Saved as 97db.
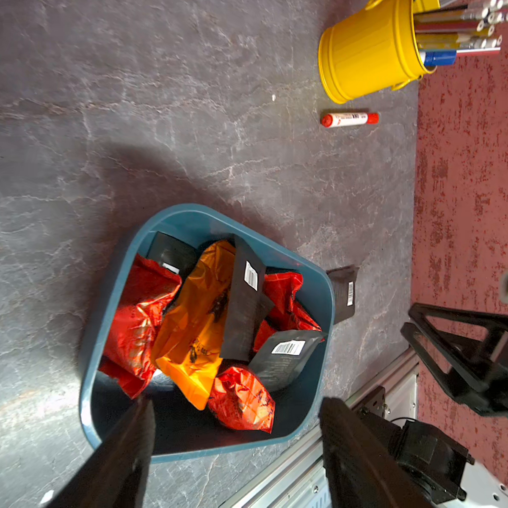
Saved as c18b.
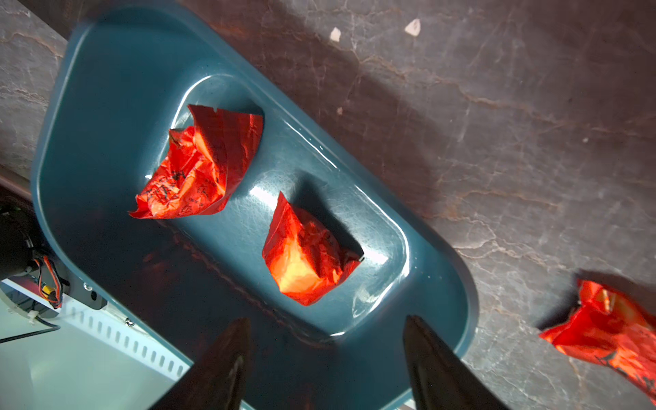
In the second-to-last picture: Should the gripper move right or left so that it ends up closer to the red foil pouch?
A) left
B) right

A) left

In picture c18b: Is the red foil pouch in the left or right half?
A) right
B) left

B) left

